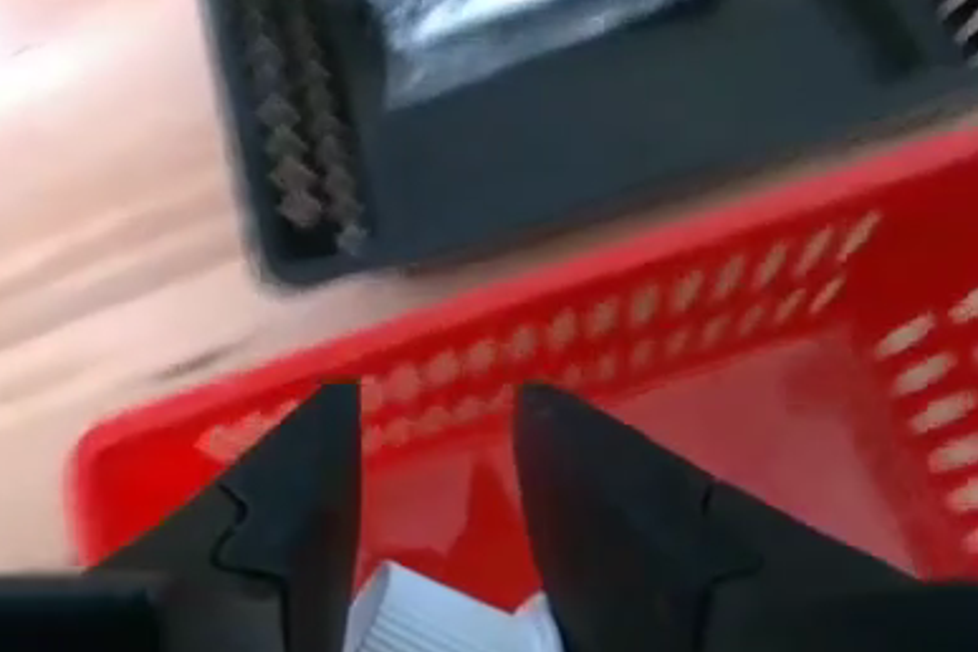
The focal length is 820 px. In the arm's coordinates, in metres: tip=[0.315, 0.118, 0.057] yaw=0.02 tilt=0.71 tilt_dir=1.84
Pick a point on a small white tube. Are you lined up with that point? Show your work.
Small white tube: at (425, 640)
Going straight down, the gripper lands at: (484, 477)
Offset right in the image: about 0.000 m
Offset up in the image: about -0.025 m
Image right, in the arm's axes = (cos(yaw), sin(yaw)) = (cos(0.02), sin(0.02)) = (1.000, 0.020)
Image up, in the arm's axes = (-sin(yaw), cos(yaw)) = (-0.020, 1.000)
Move = offset right * image right + offset up * image up = 0.000 * (1.000, 0.020) + (-0.025) * (-0.020, 1.000) = (0.001, -0.025) m
Goal = tip + move = (0.315, 0.118) + (0.001, -0.025) = (0.316, 0.093) m
Distance to move = sqrt(0.001^2 + (-0.025)^2) = 0.025 m
Lined up (within 0.02 m)? 0.025 >= 0.02, so no
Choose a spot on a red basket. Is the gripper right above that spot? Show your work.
Red basket: at (868, 375)
Going straight down, the gripper lands at: (484, 477)
Offset right in the image: about 0.076 m
Offset up in the image: about 0.017 m
Image right, in the arm's axes = (cos(yaw), sin(yaw)) = (cos(0.02), sin(0.02)) = (1.000, 0.020)
Image up, in the arm's axes = (-sin(yaw), cos(yaw)) = (-0.020, 1.000)
Move = offset right * image right + offset up * image up = 0.076 * (1.000, 0.020) + 0.017 * (-0.020, 1.000) = (0.076, 0.019) m
Goal = tip + move = (0.315, 0.118) + (0.076, 0.019) = (0.391, 0.137) m
Distance to move = sqrt(0.076^2 + 0.019^2) = 0.078 m
Lined up (within 0.02 m)? 0.078 >= 0.02, so no
